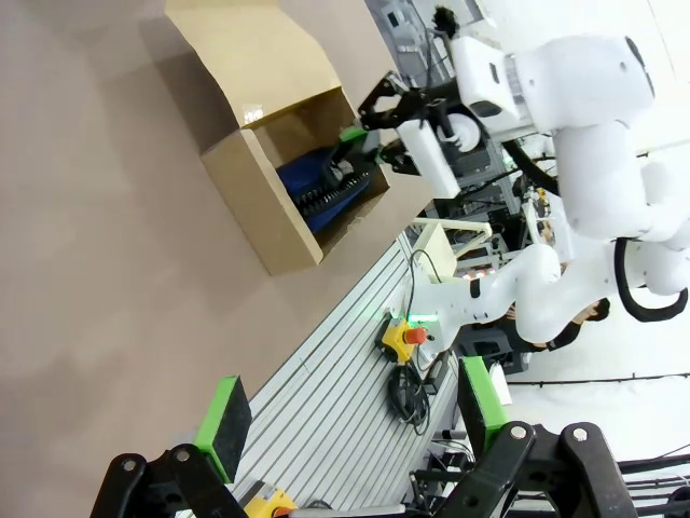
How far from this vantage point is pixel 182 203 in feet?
1.370

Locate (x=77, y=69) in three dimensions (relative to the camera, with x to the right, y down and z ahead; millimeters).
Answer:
(-293, -213, 315)

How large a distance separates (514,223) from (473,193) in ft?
1.327

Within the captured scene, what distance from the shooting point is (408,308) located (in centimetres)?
101.2

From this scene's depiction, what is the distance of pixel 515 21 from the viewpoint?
312.2 centimetres

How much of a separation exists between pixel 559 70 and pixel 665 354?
10.728 ft

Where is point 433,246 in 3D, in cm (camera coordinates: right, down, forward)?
(31.2, -6.6, 136.1)

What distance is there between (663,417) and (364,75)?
114.72 inches

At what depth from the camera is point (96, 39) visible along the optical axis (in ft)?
1.090

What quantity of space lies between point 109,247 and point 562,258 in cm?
265.4

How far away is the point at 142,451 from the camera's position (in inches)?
12.83

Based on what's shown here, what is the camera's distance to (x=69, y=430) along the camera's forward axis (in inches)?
10.71

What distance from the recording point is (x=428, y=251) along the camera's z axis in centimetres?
131.3

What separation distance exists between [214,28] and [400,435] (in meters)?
0.949

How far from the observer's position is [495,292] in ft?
2.936

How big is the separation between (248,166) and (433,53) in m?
3.827

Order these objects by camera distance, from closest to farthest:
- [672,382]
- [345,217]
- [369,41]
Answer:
[345,217], [369,41], [672,382]

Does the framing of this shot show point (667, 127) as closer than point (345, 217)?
No

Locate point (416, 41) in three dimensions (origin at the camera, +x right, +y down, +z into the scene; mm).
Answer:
(677, -2144, 3288)

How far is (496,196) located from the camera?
2.587 m

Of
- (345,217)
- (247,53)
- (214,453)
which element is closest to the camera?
(214,453)

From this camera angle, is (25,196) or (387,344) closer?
(25,196)

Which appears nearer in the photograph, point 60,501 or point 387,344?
point 60,501
